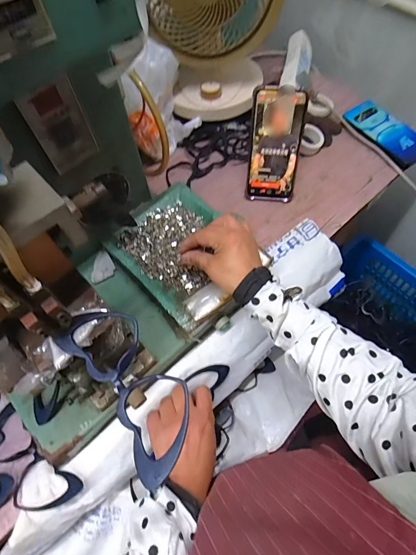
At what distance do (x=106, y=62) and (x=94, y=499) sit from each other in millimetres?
470

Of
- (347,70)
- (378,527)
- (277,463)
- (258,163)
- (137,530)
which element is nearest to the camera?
(378,527)

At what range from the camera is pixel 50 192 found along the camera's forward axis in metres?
0.225

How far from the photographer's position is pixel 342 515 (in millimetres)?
228

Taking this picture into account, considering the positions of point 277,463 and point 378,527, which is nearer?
point 378,527

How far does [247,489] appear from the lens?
0.294 meters

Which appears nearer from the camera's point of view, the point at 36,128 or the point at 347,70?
the point at 36,128

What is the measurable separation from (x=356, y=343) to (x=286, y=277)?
0.184 metres

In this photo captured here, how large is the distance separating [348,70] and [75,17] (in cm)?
87.1

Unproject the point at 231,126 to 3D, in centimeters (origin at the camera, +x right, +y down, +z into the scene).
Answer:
(4.4, -28.5, 63.3)

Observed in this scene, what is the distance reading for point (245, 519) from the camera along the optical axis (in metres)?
0.265

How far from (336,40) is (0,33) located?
2.984 feet

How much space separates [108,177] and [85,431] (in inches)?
11.89

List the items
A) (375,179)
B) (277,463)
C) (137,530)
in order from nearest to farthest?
1. (277,463)
2. (137,530)
3. (375,179)

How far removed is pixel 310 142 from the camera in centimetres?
61.6

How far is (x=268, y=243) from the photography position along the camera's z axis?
0.534 metres

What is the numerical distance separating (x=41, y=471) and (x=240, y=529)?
0.864 feet

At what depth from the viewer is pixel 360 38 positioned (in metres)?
0.812

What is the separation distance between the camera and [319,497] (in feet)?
0.809

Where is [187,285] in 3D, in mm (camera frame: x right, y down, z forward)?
(-28, 10, 443)

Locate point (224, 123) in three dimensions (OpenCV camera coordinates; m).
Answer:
(0.031, -0.293, 0.640)

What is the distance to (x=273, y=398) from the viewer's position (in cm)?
52.7

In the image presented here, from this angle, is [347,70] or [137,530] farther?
[347,70]
